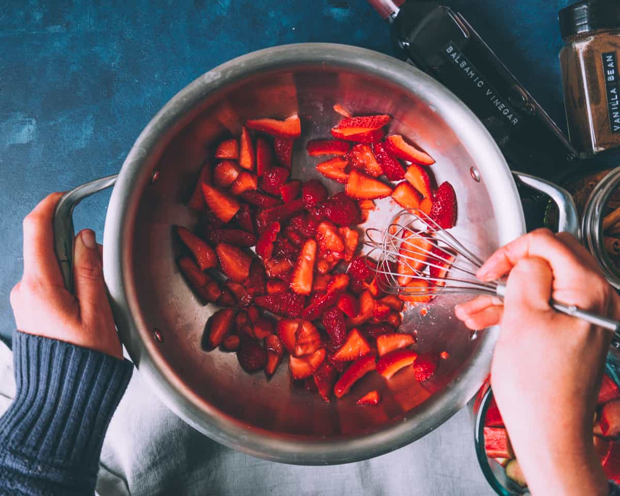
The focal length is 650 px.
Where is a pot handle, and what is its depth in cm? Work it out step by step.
Location: (67, 223)
Opposite edges: (64, 285), (86, 183)
Apparent size = sqrt((86 - 64)**2 + (285 - 183)**2) = 104 px
Real size ~ 6.5 cm
Depth = focal length * real size / apparent size = 650 * 6.5 / 104 = 40.6 cm
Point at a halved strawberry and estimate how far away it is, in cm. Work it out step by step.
Location: (304, 269)
Opposite edges: (298, 294), (310, 239)
Apparent size = sqrt((310 - 298)**2 + (294 - 239)**2) = 56 px
Real size ~ 4.2 cm
Depth = focal length * real size / apparent size = 650 * 4.2 / 56 = 48.8 cm
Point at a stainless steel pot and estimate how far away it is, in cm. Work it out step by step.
Location: (183, 319)
Opposite edges: (223, 441), (369, 50)
Apparent size = sqrt((369 - 223)**2 + (441 - 50)**2) = 417 px
Real size ~ 27.2 cm
Depth = focal length * real size / apparent size = 650 * 27.2 / 417 = 42.4 cm
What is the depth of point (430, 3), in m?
0.446
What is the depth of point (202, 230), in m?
0.481
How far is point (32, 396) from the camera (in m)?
0.406
